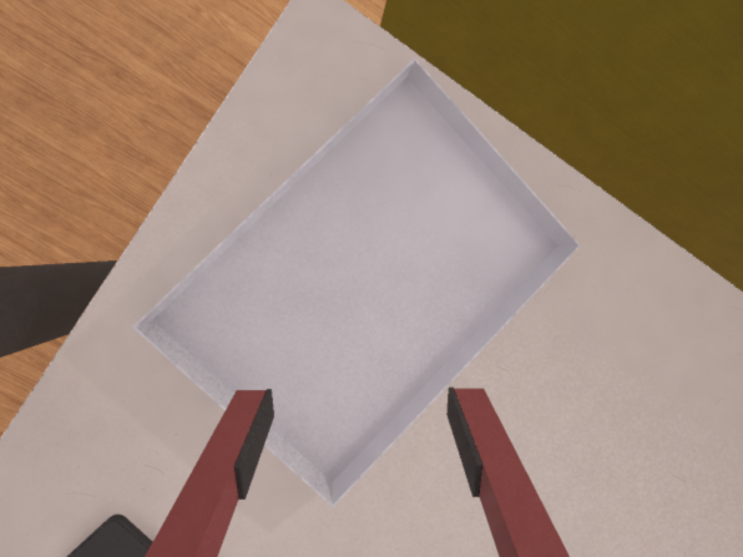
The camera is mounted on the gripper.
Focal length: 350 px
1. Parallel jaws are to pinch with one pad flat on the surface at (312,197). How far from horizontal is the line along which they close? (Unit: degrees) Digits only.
90
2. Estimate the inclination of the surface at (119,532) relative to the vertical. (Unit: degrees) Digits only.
89
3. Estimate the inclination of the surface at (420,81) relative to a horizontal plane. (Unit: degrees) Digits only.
89
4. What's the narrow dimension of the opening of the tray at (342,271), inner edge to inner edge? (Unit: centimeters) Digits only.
24
